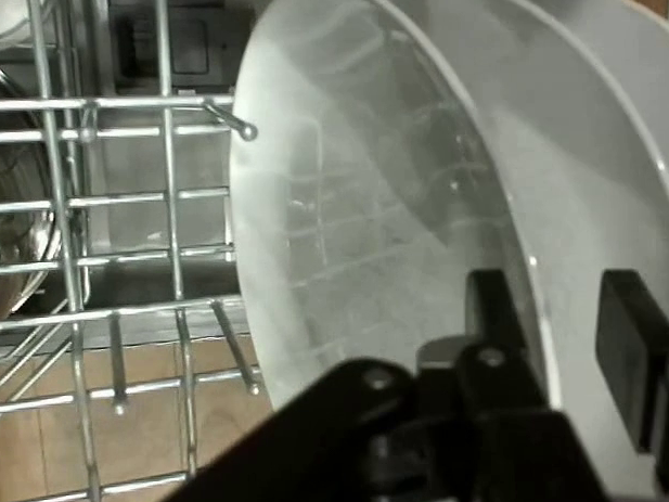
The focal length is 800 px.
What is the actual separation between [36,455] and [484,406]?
0.954 meters

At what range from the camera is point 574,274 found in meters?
0.212

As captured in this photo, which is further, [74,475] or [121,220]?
[74,475]

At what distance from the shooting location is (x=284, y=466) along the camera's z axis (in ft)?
0.331

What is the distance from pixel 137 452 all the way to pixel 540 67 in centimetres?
88.7

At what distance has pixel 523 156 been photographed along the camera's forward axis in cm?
21.7

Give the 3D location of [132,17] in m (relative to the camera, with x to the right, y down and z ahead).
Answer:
(-0.169, -0.198, 0.695)

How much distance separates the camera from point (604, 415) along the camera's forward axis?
20.7cm

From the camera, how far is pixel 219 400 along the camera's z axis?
99.1 cm

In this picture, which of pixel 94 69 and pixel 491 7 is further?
pixel 94 69

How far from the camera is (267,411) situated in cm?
100.7

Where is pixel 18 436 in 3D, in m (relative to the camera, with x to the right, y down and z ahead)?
(-0.357, 0.212, 0.953)

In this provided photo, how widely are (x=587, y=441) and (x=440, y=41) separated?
0.398 ft

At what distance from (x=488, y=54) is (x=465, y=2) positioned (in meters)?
0.016

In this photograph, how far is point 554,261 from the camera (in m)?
0.217

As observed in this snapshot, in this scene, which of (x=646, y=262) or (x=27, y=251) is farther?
(x=27, y=251)

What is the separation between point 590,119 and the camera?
192mm

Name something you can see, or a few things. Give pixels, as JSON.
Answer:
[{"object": "plate", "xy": [360, 204]}]
